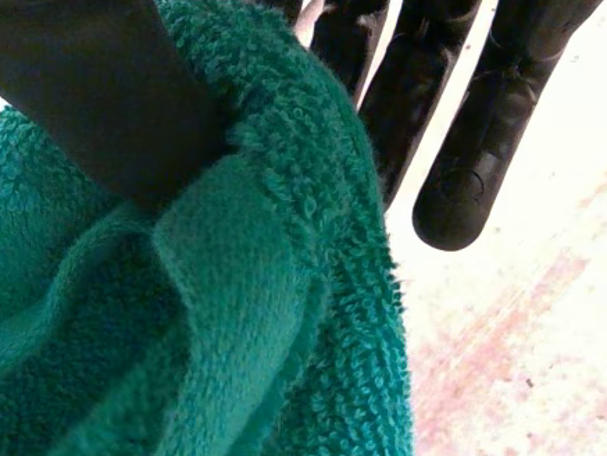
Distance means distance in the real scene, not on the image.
How much distance lies between the spot at 600,180 and the spot at 535,309, point to point?
6.9 in
How far is the spot at 495,264 from me, looking through this camera?
26.8 in
Tell me if the spot at 577,207 is nearer to the camera than 38 in. Yes or no?
Yes
What is the depth value of the spot at 535,309?
25.4 in
